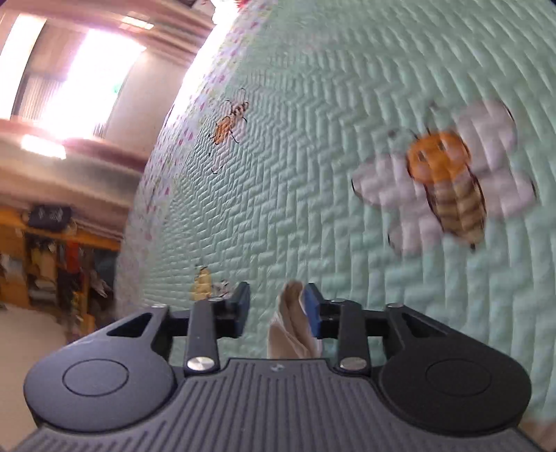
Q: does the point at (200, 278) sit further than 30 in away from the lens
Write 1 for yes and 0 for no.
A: 0
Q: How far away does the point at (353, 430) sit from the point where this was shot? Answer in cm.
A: Depth: 3.9 cm.
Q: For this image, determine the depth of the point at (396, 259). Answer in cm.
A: I'd estimate 16.2 cm.
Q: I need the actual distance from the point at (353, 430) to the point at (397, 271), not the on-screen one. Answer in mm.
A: ~137 mm
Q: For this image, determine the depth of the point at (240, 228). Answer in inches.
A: Its depth is about 12.1 in.
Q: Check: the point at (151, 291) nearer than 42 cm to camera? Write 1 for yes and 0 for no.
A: 0
